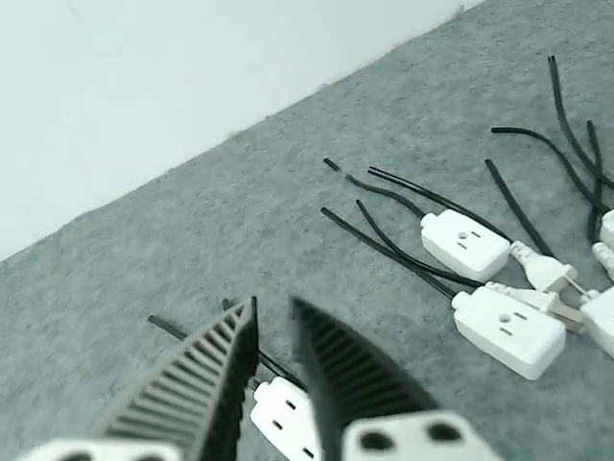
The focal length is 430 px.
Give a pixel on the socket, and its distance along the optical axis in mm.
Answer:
(280, 419), 227 mm

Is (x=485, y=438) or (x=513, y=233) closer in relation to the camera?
(x=485, y=438)

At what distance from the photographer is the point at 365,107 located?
0.442 meters

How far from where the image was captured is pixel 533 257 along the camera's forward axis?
0.255m

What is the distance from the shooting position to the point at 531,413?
0.698 feet

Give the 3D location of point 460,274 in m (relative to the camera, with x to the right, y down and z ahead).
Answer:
(0.098, 0.027, 0.274)

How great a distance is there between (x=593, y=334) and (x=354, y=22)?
1.295 feet

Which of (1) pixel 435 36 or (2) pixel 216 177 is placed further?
(1) pixel 435 36

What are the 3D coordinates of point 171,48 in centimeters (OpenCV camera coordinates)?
(-12.8, -17.5, 41.8)

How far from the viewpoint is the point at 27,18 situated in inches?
14.08

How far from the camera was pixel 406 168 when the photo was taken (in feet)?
1.179

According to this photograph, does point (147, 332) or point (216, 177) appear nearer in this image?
point (147, 332)

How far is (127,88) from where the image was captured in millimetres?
420

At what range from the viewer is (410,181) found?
0.348 metres

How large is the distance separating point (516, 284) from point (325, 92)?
0.313 meters

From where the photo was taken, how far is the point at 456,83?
0.420 meters

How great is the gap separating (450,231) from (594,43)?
0.269 meters

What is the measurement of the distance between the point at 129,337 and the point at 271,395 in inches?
5.82
